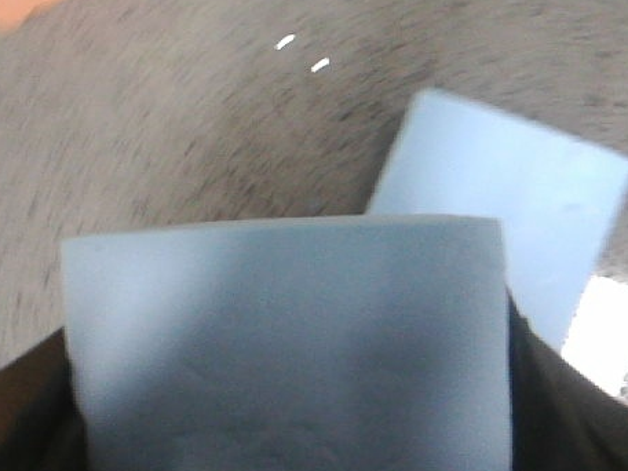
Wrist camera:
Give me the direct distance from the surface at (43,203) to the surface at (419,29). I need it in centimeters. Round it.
16 centimeters
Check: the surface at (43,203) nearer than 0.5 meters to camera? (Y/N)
Y
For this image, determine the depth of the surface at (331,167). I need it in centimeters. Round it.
25 centimeters
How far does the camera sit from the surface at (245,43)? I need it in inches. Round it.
10 inches
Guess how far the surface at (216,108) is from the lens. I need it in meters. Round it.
0.26 meters
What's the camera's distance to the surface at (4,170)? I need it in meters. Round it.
0.28 meters
